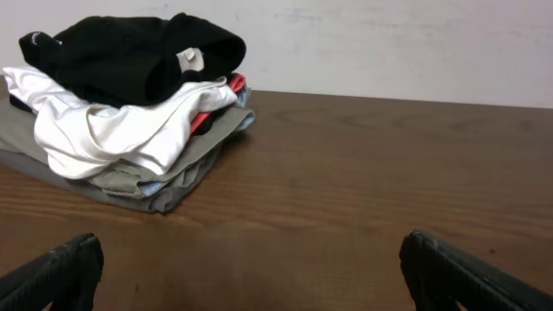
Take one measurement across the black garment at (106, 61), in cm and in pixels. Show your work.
Actual size ≈ 24.4 cm
Edges: (29, 64), (242, 57)
Apparent size = √((242 − 29)² + (64 − 57)²) = 213 px
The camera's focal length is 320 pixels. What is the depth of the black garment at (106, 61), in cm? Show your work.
Depth = focal length × actual size / apparent size = 320 × 24.4 / 213 = 36.7 cm
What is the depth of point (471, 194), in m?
0.394
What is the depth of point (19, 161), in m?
0.354
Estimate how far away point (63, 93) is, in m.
0.323
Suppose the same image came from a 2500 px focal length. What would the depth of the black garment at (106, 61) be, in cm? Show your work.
Depth = focal length × actual size / apparent size = 2500 × 24.4 / 213 = 286.4 cm
